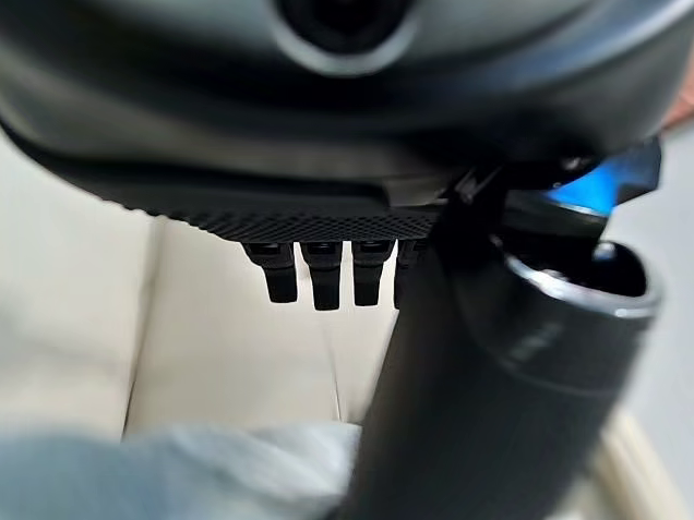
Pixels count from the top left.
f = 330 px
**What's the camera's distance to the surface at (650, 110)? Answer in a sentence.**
The surface at (650, 110) sits about 50 millimeters away.

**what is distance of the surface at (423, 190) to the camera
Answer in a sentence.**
I'd say 63 millimeters.

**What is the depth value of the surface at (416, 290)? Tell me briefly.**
Approximately 72 millimeters.

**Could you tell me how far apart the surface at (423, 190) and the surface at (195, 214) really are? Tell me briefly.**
48 millimeters

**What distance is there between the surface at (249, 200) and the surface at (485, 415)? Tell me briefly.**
Roughly 61 millimeters.

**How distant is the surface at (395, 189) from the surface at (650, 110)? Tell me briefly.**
Just about 42 millimeters.

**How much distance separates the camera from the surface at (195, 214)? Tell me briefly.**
Roughly 72 millimeters from the viewpoint.

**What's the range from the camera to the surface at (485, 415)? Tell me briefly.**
Maybe 60 millimeters.

